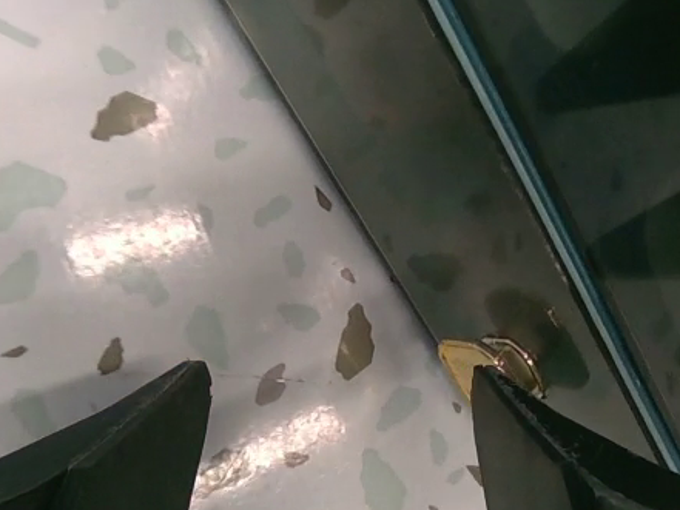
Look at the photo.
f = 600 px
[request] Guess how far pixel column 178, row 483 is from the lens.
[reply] 12.3 cm.
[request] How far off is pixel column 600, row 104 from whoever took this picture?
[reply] 10.6 cm.
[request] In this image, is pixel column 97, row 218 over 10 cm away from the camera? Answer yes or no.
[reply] Yes.
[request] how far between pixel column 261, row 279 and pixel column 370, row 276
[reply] 3.9 cm.
